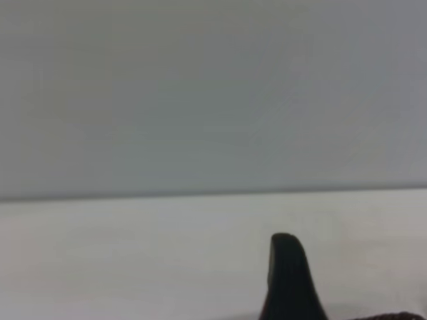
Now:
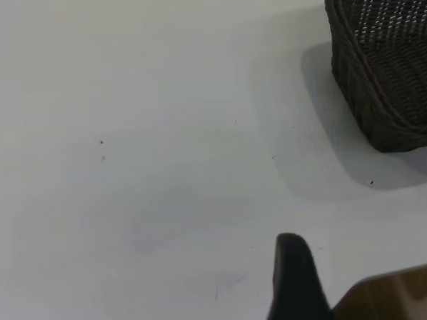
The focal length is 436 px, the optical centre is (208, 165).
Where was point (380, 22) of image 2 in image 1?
out of view
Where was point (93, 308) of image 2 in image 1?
out of view
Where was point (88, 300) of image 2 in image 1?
out of view
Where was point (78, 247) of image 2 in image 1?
out of view
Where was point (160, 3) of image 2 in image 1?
[66, 296]
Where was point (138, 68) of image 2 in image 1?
out of view
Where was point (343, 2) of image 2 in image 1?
out of view
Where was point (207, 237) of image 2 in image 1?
out of view
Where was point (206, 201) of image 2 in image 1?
out of view
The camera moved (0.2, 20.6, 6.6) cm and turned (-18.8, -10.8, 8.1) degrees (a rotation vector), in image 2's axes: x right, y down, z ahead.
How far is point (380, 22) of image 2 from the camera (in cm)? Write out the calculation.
Same point in image 1: out of view, so can't triangulate
Estimated depth ≈ 51.4 cm
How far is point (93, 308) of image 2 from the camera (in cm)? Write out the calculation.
Same point in image 1: out of view, so can't triangulate
Estimated depth ≈ 41.1 cm
